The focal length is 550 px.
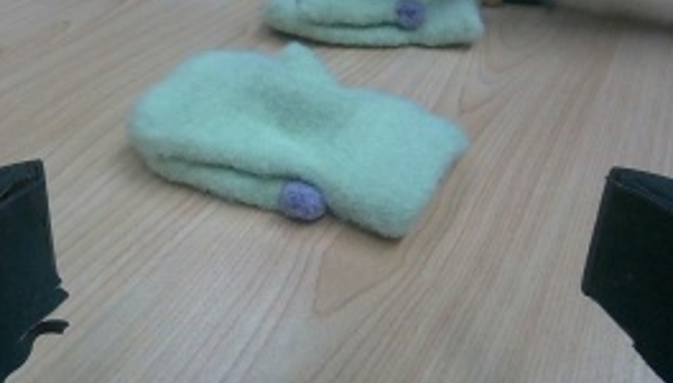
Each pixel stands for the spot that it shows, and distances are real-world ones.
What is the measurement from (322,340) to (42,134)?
146 mm

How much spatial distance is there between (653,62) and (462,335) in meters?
0.223

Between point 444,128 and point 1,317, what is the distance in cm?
16.1

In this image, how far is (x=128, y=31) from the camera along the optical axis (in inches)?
11.41

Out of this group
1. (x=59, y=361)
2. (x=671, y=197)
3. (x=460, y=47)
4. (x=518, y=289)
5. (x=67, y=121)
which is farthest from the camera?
(x=460, y=47)

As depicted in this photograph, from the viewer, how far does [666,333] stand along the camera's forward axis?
85 mm

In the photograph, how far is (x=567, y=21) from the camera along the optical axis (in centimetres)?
34.3

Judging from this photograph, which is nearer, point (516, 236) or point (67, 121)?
point (516, 236)

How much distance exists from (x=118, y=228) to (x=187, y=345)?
53mm

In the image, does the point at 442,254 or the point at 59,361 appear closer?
the point at 59,361

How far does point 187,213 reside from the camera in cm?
18.4

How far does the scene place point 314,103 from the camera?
19.7cm

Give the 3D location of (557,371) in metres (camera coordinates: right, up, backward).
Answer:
(0.056, -0.046, -0.152)

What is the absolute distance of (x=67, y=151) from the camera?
204mm

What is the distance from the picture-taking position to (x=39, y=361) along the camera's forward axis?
13.6 centimetres

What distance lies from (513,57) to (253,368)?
0.736 feet

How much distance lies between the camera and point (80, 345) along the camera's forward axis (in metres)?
0.141

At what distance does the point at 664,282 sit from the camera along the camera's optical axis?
0.277 ft

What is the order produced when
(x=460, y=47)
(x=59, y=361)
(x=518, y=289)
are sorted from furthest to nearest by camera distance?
(x=460, y=47)
(x=518, y=289)
(x=59, y=361)

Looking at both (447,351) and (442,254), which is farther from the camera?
(442,254)

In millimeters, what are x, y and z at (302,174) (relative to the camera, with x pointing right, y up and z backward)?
(-12, 5, -180)

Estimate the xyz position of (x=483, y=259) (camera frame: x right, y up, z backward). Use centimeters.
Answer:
(4.5, -2.1, -18.1)

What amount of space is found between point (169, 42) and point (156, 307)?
6.96 inches
